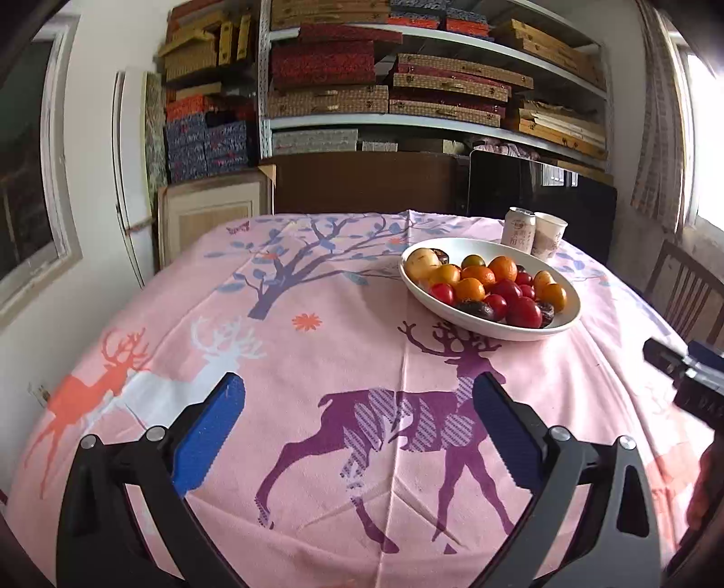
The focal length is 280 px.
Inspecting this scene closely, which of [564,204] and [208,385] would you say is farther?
[564,204]

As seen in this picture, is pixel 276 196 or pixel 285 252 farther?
pixel 276 196

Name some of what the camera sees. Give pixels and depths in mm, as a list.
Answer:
- white bowl (561,328): 227 mm
- pale yellow fruit (421,263): 334 mm
- deer-print cloth (317,362): 250 mm

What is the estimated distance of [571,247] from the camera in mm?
507

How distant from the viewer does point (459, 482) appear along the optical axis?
14.7cm

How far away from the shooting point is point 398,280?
1.271ft

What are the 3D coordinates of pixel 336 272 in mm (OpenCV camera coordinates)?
(-30, -35, 393)

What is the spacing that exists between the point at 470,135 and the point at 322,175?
76.6 cm

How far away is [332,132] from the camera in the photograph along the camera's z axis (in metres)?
1.095

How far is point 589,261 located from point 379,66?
4.467ft

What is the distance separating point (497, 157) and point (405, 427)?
1.207 metres

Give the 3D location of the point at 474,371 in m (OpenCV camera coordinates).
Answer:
(0.108, 0.068, 0.236)

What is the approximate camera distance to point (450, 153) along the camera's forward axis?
113.9 cm

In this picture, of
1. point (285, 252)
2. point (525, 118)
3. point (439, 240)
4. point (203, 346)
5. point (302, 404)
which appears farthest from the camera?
point (525, 118)

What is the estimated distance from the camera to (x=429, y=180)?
3.710 feet

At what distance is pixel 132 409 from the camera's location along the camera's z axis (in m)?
0.174

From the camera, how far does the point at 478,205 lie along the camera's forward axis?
1094mm

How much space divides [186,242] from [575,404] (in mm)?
1470
